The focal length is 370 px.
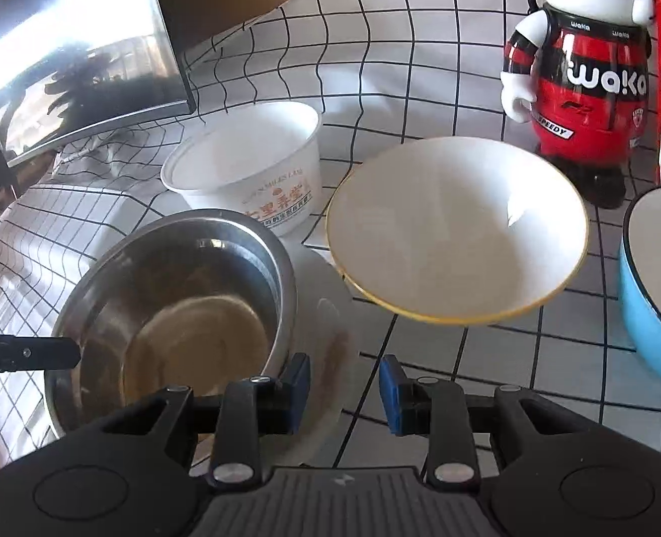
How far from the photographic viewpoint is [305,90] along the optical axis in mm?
382

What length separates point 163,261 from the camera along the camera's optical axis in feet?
0.658

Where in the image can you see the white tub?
(248, 171)

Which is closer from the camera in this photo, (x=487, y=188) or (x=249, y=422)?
(x=249, y=422)

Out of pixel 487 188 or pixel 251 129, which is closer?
pixel 487 188

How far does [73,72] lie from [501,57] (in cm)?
56.0

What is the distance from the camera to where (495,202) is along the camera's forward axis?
0.776ft

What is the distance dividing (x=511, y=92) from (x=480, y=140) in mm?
45

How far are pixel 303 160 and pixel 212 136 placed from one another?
0.137 m

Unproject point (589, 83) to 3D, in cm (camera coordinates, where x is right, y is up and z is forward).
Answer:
(17.2, 12.5, 18.5)

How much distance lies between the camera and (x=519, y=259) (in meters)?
0.220

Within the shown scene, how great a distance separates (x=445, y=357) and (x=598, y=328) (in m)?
0.106

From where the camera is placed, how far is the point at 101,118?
446 millimetres

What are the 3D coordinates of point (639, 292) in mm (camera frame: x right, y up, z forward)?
(147, -11, 134)

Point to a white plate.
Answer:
[329, 337]

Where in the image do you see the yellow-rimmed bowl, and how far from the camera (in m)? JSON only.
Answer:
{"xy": [457, 227], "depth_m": 0.249}

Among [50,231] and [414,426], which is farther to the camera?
[50,231]

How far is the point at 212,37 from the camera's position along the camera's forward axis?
1.305 feet

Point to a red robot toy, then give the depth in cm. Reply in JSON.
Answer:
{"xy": [585, 85], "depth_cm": 18.8}

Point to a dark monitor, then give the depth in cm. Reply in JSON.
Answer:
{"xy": [77, 61], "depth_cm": 37.9}

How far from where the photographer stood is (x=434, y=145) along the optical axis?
0.253m

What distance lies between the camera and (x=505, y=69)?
22.7cm
